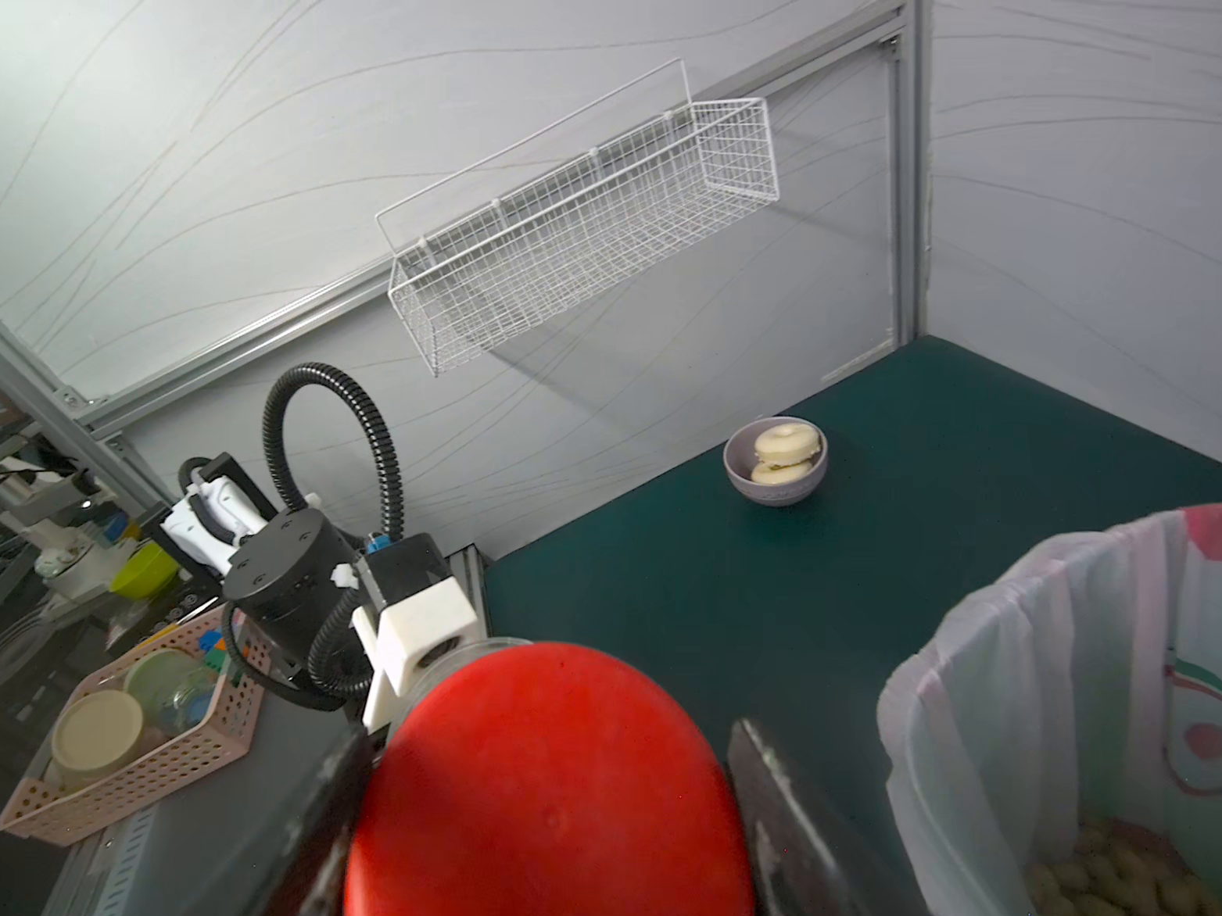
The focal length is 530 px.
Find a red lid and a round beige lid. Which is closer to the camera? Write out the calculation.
Red lid: pixel (549, 818), depth: about 8.2 cm
Round beige lid: pixel (100, 724), depth: about 63.0 cm
Comparison: 8.2 < 63.0
Closer to the camera: red lid
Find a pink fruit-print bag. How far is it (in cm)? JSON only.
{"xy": [1085, 692], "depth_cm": 25.4}
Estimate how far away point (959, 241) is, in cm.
68.5
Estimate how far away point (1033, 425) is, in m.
0.611
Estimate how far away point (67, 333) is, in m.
0.564
